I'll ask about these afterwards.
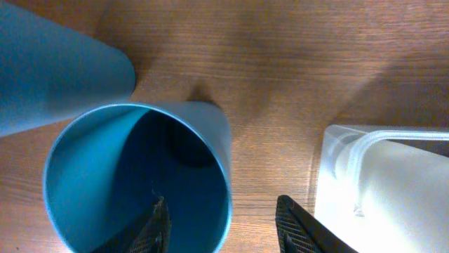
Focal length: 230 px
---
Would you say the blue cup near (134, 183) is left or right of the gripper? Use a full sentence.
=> The lateral correction needed for the blue cup near (134, 183) is to the left.
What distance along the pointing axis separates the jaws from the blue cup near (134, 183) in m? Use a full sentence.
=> Measured along the approach axis, the fingertips are short of the blue cup near (134, 183) by 0.071 m.
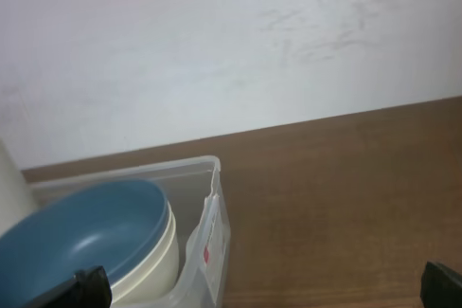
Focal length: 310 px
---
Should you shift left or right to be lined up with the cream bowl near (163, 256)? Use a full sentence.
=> To center on the cream bowl near (163, 256), the arm must translate left.
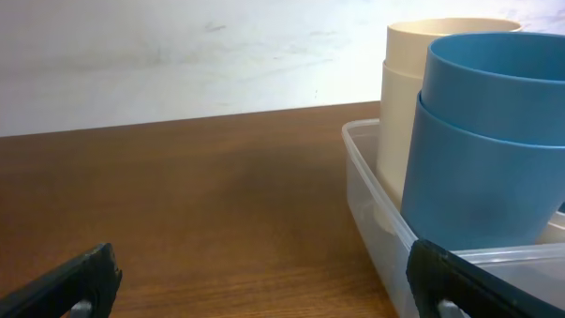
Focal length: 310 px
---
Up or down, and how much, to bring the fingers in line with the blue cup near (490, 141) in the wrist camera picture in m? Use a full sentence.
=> To line the gripper up with the blue cup near (490, 141) in its own frame, it must move 0.012 m up.
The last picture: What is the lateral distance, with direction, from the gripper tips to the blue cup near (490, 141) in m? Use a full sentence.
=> Taken left-right from the claw, the blue cup near (490, 141) is located 0.109 m to the right.
